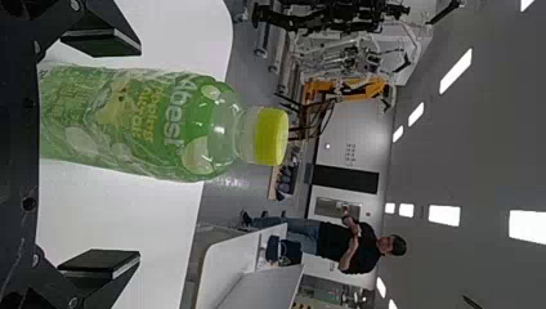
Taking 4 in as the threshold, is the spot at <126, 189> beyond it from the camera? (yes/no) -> Yes.
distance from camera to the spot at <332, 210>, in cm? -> 794.4 cm.
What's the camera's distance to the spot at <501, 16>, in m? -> 3.610 m.
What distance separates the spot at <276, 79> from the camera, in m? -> 3.803 m.
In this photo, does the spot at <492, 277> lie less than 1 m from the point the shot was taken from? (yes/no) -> No.
